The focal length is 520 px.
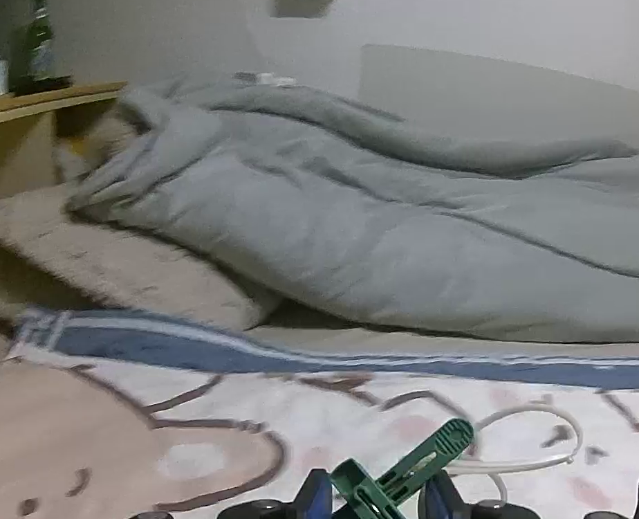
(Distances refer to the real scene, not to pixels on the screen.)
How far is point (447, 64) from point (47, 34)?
93.2 centimetres

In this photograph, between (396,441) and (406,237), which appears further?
(406,237)

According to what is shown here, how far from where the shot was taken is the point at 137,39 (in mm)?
1115

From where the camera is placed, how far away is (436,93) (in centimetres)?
112.4

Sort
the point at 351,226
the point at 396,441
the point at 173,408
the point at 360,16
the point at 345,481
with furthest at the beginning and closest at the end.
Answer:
1. the point at 360,16
2. the point at 351,226
3. the point at 173,408
4. the point at 396,441
5. the point at 345,481

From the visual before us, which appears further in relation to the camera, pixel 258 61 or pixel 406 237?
pixel 258 61

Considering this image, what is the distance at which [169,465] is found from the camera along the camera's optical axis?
42.6 cm

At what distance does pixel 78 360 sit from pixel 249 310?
239 millimetres

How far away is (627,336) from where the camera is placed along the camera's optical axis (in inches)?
26.21

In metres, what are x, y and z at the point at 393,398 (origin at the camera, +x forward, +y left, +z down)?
(0.496, -0.073, 0.137)

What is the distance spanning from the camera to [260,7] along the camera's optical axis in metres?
1.10

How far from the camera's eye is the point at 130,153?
602mm

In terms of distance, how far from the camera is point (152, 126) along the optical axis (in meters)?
0.63

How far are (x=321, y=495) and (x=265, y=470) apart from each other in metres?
0.34

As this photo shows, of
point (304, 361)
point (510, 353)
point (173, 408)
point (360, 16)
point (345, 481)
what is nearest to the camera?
point (345, 481)

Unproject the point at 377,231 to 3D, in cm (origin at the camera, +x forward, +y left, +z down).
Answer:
(72.3, -8.0, -4.0)

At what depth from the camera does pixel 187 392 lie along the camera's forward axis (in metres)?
0.52

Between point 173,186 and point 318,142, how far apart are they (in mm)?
289

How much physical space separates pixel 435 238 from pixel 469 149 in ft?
1.00

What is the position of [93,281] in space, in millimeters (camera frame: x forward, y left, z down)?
(583, 274, 16)

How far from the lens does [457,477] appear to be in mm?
411

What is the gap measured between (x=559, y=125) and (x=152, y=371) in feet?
3.41
